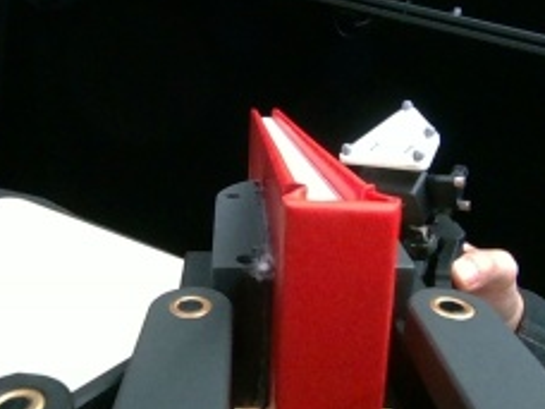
depth order the spot at <87, 166> vs the spot at <328, 288> - farther: The spot at <87, 166>.
camera-nearest of the spot at <237, 37> and the spot at <366, 383>: The spot at <366, 383>.
the spot at <316, 65> vs the spot at <25, 271> closest: The spot at <25, 271>.
